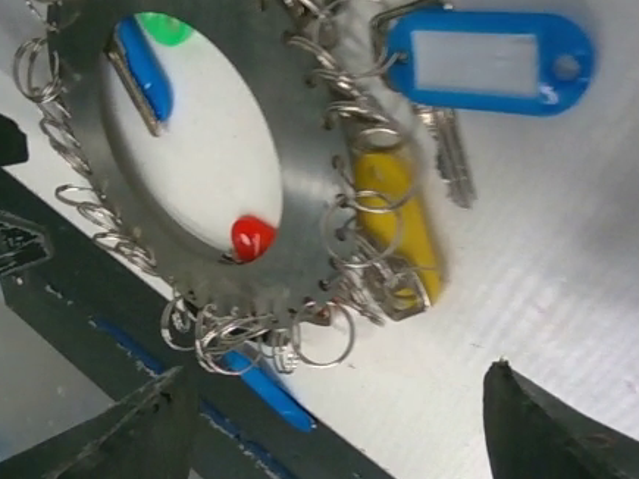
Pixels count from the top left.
<question>If the gripper slid straight sideways into the green tag @ 168,30, which side of the green tag @ 168,30, as the camera sees it, would not take the hit, left or right?
(A) left
(B) right</question>
<answer>A</answer>
<question>Would someone who claims the blue tag @ 497,62 lies right of the image centre be mistaken?
(A) yes
(B) no</question>
<answer>B</answer>
<question>Seen through the front of a slide of this image, which side holds the blue tag @ 497,62, right or left?
(A) right
(B) left</question>
<answer>A</answer>
<question>If this image loads line by line from the bottom up, which of the blue tag @ 497,62 or the red key @ 250,228 appears on screen first?
(A) the blue tag
(B) the red key</question>
<answer>B</answer>
<question>In which direction, rightward or leftward from the camera, would a sideways sweep of the red key @ 250,228 bring it into contact with the silver key @ 437,116?
(A) rightward
(B) leftward</question>
<answer>A</answer>
<question>If I stand where the camera is, which way do I move my hand to go from the red key @ 250,228 to the silver key @ 437,116, right or left?
(A) right
(B) left</question>
<answer>A</answer>
